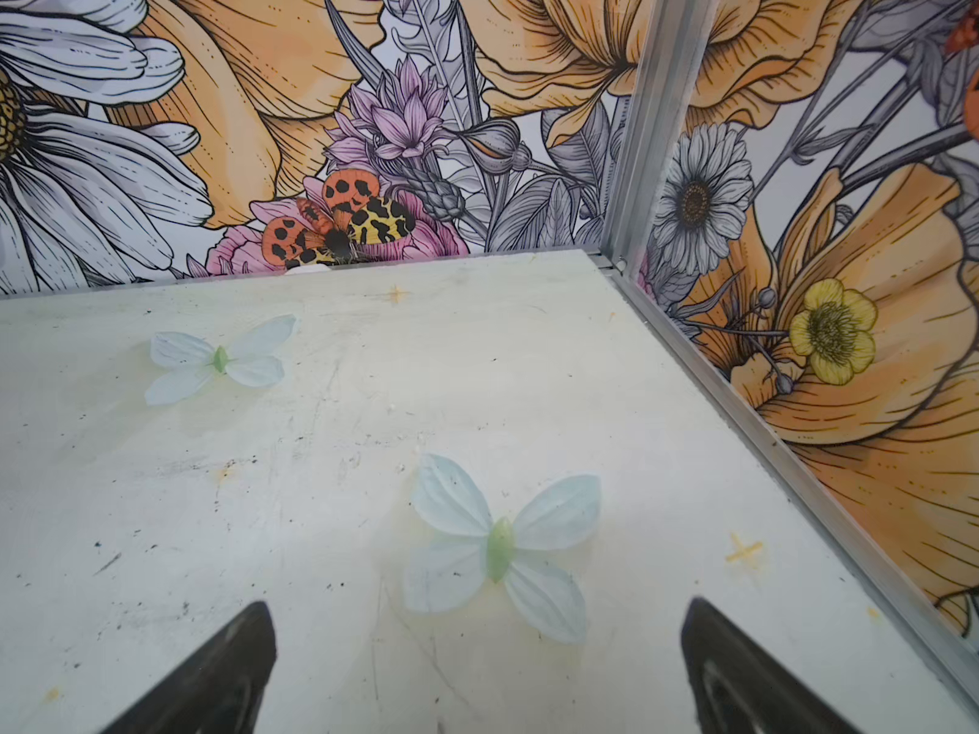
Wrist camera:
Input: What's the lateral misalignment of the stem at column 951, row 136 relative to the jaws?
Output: 24.4 centimeters to the right
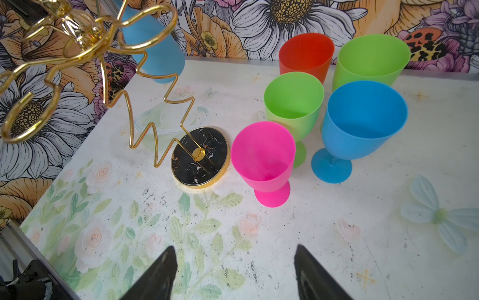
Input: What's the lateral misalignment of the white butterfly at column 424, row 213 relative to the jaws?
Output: 32.1 centimeters to the right
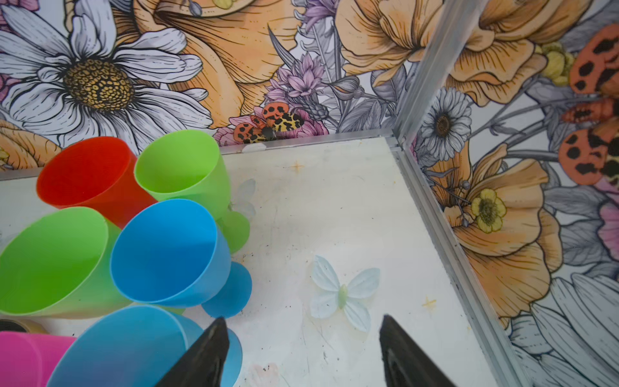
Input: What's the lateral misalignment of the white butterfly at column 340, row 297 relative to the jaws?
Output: 5.7 centimeters to the right
